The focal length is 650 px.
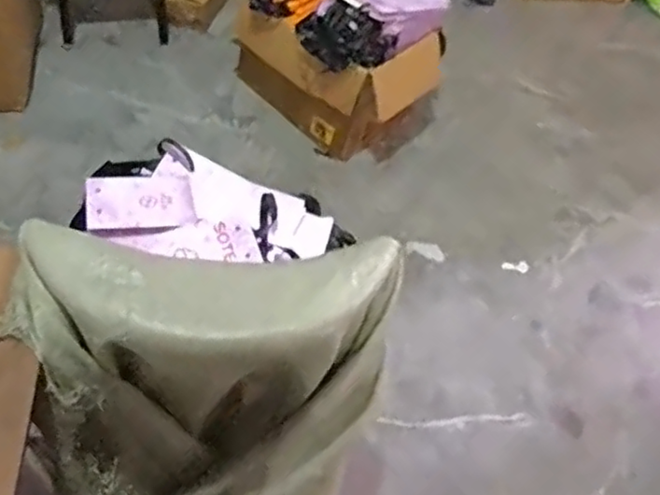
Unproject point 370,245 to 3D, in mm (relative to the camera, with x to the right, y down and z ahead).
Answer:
(48, -4, 904)

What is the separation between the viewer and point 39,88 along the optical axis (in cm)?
187.1

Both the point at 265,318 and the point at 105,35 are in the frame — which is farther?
the point at 105,35

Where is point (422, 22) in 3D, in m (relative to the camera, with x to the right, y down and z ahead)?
(0.211, -0.540, 1.633)

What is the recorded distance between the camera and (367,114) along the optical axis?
1.669 m

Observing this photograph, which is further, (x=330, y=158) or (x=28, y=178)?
(x=330, y=158)

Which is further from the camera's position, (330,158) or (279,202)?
(330,158)

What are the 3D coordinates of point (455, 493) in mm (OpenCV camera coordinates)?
(231, 479, 1382)

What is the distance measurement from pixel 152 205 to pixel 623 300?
1157 mm

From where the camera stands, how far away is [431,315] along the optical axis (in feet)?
5.554

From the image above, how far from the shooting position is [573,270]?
172.6 cm

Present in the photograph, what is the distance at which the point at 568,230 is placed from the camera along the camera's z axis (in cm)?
182.5

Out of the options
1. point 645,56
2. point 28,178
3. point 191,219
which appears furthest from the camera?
point 645,56

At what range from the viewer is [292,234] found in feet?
3.605

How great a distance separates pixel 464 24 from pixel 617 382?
1164 millimetres

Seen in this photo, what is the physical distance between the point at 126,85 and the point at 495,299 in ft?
3.923

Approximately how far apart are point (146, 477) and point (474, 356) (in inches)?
33.95

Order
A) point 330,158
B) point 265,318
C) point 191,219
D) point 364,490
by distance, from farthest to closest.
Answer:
point 330,158 > point 364,490 > point 191,219 > point 265,318

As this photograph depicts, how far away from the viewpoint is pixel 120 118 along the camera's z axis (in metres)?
1.684

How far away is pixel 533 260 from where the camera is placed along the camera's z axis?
1.735 metres

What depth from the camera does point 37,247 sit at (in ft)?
2.631

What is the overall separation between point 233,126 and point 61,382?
3.953ft

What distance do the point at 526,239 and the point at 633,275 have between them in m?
0.250
